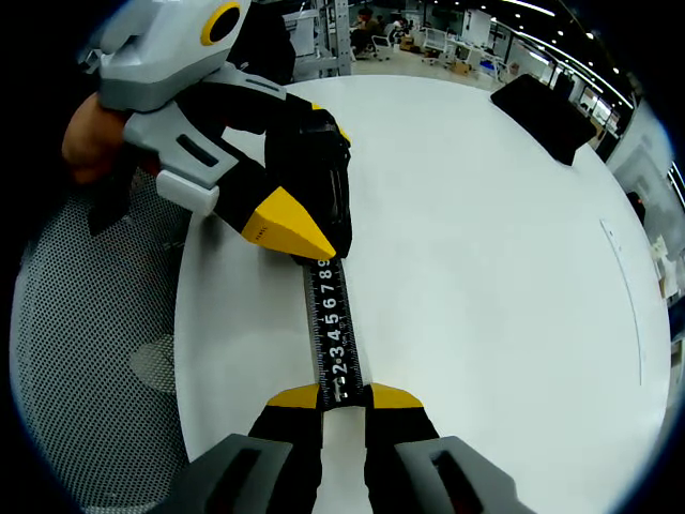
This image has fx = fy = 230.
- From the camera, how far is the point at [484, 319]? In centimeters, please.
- Around 14.0cm.
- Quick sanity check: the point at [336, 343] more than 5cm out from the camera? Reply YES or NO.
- YES
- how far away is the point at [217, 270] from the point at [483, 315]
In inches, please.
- Estimated: 8.3in.
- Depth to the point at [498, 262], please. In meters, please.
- Around 0.158m.
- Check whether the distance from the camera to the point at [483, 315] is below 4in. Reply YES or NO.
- NO
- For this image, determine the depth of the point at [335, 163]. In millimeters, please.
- I'd say 113mm.
